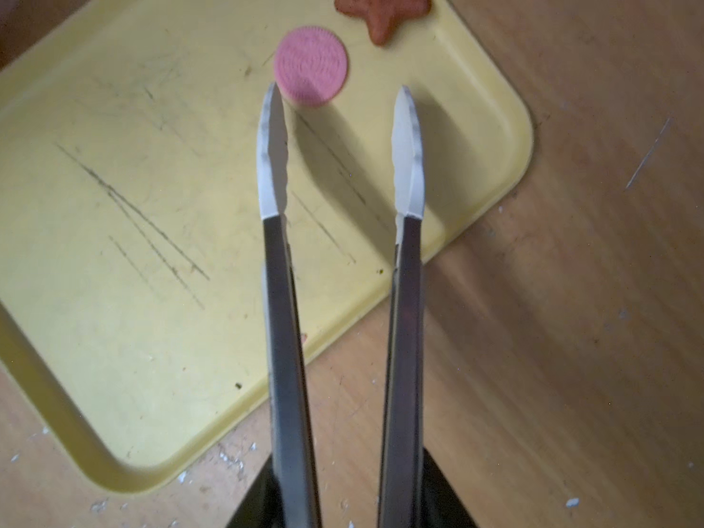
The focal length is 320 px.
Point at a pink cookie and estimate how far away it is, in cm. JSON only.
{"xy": [311, 56], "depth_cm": 18.6}
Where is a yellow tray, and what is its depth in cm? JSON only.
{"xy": [79, 207], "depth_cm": 18.3}
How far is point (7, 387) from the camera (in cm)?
18.2
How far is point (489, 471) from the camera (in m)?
0.185
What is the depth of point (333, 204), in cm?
18.6
